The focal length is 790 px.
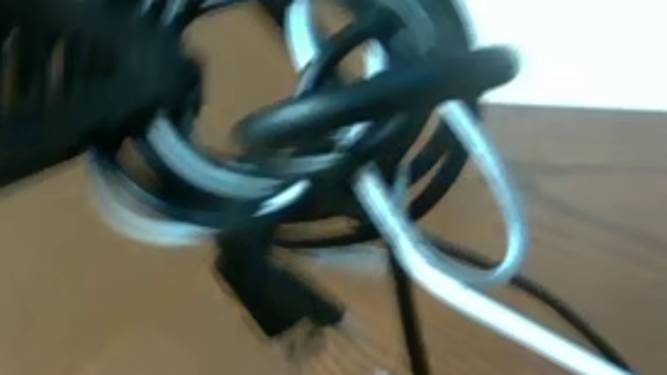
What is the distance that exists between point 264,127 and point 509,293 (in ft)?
1.477

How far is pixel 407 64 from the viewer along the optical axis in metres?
0.164

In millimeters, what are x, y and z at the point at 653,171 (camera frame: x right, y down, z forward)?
(225, -10, 618)

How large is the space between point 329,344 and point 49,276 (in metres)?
0.389

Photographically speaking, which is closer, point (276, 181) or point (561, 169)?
point (276, 181)

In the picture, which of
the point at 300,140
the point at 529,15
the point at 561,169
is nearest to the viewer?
the point at 300,140

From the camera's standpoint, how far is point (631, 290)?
52.3 cm

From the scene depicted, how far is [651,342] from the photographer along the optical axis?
1.566 ft

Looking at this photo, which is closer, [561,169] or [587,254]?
[587,254]

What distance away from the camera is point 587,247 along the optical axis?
0.582 meters

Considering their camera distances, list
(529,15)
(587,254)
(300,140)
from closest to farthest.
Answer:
(300,140) → (587,254) → (529,15)

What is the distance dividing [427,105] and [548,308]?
16.40 inches

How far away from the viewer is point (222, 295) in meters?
0.835

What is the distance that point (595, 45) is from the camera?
696 millimetres

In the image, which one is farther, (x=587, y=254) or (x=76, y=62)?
(x=587, y=254)

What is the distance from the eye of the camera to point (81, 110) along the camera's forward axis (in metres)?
0.173

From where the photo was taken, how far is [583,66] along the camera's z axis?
72.9 cm

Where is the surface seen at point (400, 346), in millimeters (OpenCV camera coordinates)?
(47, 118, 596)

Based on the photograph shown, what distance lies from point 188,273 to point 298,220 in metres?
0.788

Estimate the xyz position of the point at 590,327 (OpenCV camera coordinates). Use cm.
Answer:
(15.3, 8.7, 51.4)

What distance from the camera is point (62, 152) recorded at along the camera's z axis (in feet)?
0.575

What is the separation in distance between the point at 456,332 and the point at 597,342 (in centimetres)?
10.3

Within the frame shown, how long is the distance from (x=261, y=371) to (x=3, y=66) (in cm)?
52.7
